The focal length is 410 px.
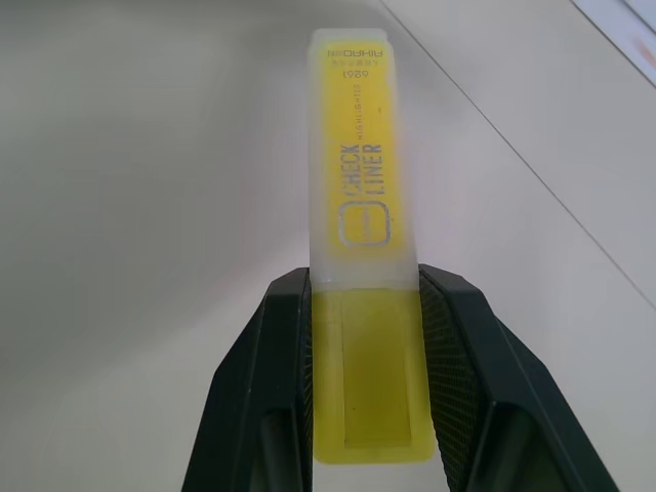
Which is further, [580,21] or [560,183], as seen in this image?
[580,21]

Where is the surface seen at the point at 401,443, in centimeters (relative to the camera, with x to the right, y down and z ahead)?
(1.5, 3.8, 7.8)

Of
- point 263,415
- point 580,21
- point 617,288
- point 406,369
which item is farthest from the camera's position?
point 580,21

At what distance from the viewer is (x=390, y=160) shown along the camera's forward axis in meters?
0.099

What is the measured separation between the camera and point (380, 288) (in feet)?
0.284

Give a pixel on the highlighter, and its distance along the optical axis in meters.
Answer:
[360,205], 0.094 meters

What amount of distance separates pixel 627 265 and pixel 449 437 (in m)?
0.249

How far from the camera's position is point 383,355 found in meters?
0.082

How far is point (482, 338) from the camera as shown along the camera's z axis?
0.065 metres

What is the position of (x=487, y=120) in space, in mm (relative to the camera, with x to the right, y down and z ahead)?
(100, -76, 243)

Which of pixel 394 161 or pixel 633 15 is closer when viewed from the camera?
pixel 394 161

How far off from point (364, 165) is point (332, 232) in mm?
19

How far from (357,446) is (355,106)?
0.262 feet

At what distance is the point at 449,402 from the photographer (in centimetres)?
6.9

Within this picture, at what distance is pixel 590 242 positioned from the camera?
0.797 feet

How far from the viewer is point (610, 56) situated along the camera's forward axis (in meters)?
0.344

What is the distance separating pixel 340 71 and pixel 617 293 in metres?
0.226

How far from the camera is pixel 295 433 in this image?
6.0 centimetres
